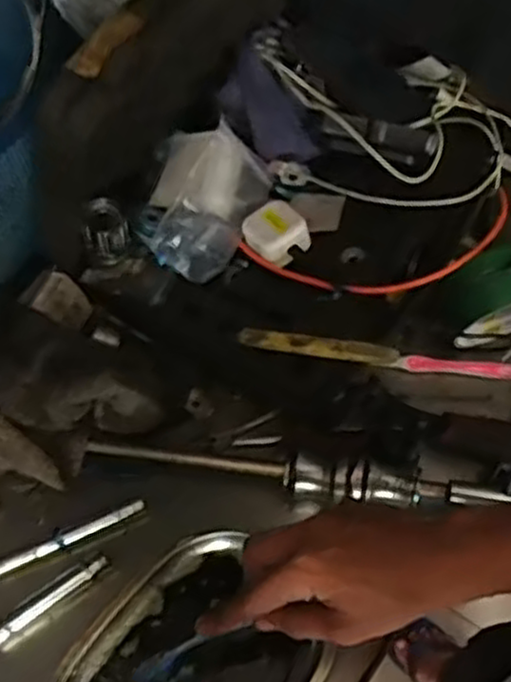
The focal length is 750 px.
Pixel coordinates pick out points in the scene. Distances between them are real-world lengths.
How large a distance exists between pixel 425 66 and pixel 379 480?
40.3cm

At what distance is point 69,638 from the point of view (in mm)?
562

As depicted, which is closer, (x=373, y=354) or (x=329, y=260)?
(x=373, y=354)

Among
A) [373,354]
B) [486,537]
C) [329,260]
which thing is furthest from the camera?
[329,260]

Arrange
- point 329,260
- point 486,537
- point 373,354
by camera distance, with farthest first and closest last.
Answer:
1. point 329,260
2. point 373,354
3. point 486,537

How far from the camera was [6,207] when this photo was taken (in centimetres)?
62.4

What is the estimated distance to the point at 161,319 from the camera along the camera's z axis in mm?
632

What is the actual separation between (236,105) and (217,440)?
0.29m

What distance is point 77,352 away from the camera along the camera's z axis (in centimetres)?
59.1

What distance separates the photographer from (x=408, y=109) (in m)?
0.74

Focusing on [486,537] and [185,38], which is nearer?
[486,537]

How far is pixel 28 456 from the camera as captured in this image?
0.58 meters

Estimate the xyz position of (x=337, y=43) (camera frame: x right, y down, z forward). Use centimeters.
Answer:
(7.9, -28.0, 74.0)

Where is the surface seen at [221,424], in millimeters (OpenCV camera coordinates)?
(-29, 72, 642)

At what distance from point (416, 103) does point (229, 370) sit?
0.33 metres

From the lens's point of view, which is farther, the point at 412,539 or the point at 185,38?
the point at 185,38

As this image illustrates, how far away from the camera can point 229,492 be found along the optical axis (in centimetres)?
60.9

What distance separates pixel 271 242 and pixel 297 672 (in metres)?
0.34

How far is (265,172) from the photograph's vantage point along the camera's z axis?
66.3cm

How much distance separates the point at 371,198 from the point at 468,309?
0.12 meters

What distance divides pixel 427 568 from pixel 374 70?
0.50 m

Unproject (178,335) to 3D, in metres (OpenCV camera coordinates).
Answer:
(-0.063, -0.003, 0.621)

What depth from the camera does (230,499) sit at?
0.61 meters
